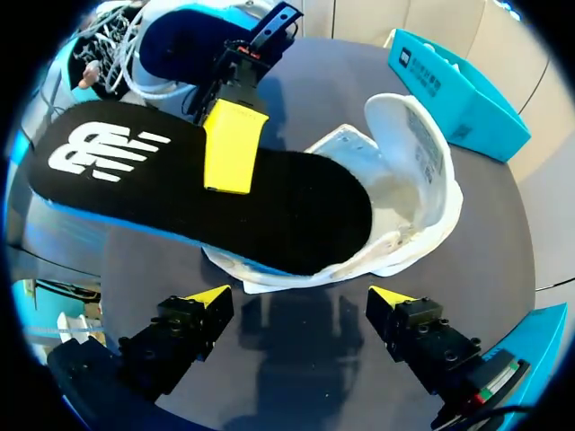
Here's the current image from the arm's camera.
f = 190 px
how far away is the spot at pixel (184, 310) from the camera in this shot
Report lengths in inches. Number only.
2.5
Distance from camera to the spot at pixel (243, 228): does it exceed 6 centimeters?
yep
